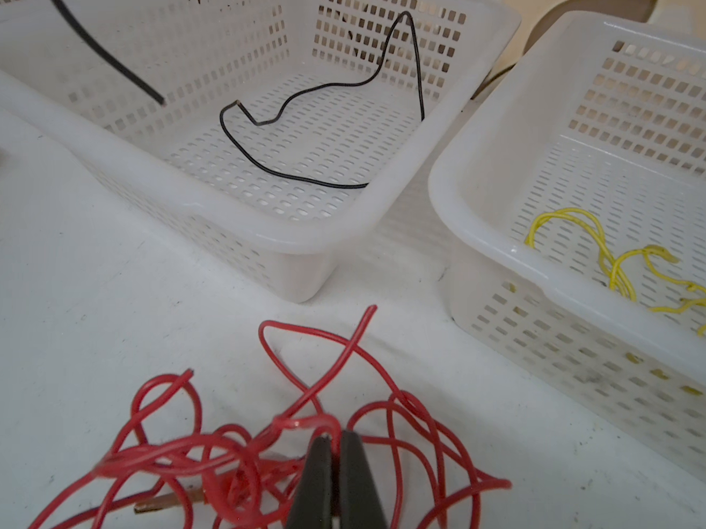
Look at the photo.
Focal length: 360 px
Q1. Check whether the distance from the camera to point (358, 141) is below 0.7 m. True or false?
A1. True

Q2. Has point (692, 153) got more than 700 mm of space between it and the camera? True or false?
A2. False

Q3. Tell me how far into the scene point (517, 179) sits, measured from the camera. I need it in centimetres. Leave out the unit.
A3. 32.0

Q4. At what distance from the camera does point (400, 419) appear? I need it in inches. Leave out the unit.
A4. 7.9

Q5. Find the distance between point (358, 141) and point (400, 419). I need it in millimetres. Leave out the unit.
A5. 241

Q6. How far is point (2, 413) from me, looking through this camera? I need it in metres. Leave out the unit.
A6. 0.177

